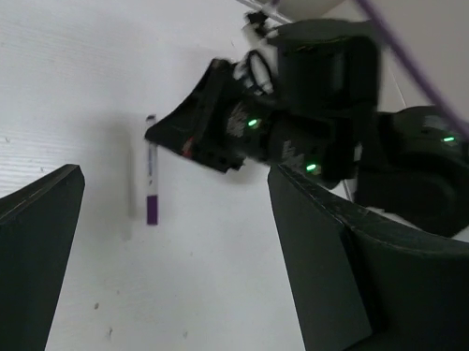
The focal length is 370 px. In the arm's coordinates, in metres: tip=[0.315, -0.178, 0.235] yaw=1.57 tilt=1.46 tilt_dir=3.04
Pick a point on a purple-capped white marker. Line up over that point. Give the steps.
Purple-capped white marker: at (152, 178)
Spot straight below the gripper: (4, 258)
Error right in the image ≈ 0.141 m
Error up in the image ≈ 0.108 m
Image right, in the arm's axes = (cos(yaw), sin(yaw)) = (cos(1.57), sin(1.57)) = (0.001, 1.000)
Image up, in the arm's axes = (-sin(yaw), cos(yaw)) = (-1.000, 0.001)
Move = error right · image right + error up · image up = 0.141 · (0.001, 1.000) + 0.108 · (-1.000, 0.001) = (-0.108, 0.141) m
Goal = tip + move = (0.315, -0.178) + (-0.108, 0.141) = (0.207, -0.037) m
Length of the move = √((-0.108)² + 0.141²) = 0.178 m
Lined up already (within 0.02 m)? 0.178 ≥ 0.02, so no
